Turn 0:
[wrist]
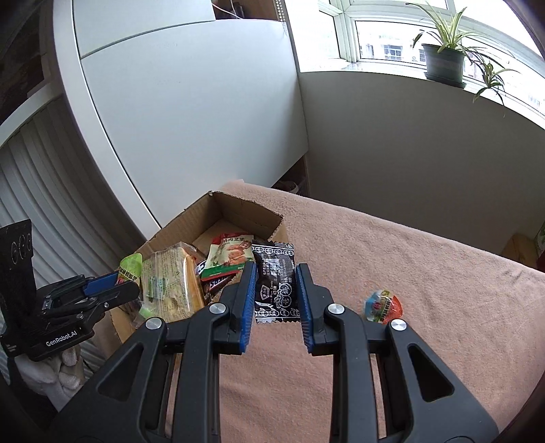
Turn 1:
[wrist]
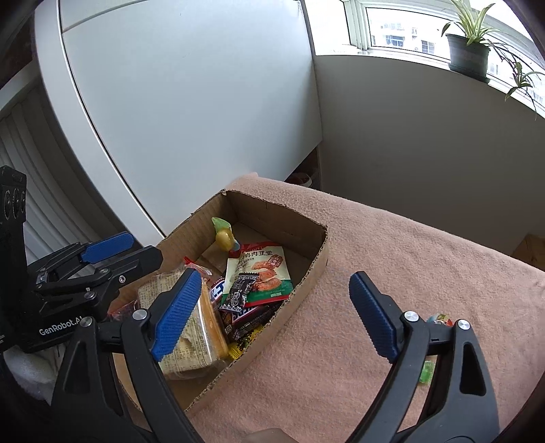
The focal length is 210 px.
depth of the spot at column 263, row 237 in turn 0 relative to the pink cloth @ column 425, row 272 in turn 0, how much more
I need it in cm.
10.2 cm
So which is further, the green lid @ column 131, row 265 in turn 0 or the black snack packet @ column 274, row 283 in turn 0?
the green lid
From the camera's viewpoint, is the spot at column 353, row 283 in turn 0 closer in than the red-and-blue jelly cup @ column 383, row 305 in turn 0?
no
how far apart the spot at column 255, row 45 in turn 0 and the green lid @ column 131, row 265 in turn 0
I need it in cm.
57.5 cm
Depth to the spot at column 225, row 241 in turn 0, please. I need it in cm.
30.1 cm
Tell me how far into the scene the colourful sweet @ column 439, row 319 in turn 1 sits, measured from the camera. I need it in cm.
15.2 cm
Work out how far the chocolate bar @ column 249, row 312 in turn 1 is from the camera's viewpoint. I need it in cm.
18.7 cm
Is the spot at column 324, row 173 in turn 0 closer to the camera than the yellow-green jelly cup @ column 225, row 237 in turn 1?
no
